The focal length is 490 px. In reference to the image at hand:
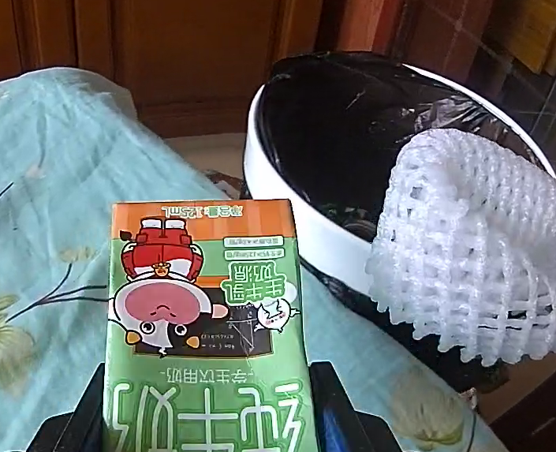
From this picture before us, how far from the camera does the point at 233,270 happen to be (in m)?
0.107

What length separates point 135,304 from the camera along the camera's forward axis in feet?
0.327

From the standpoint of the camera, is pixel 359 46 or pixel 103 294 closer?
pixel 103 294

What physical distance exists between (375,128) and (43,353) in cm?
27.7

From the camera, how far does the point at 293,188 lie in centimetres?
22.4

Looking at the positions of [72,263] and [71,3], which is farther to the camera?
[71,3]

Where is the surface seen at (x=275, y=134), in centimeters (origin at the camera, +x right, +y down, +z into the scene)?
(-0.1, -5.1, 27.2)

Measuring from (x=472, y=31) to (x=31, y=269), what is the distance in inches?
23.76

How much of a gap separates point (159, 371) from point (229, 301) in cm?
2.1

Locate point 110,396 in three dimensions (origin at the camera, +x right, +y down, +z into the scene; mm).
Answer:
(-32, 34, 88)

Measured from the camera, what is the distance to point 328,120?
336 mm

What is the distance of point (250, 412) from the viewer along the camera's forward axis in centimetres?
9.1

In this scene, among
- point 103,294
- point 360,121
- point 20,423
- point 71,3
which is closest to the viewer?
point 20,423

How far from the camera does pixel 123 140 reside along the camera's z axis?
27.6cm

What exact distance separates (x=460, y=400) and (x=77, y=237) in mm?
194

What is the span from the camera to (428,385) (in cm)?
19.7

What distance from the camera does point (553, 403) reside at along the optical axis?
485 mm

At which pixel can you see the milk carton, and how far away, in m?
(206,371), 0.094 m
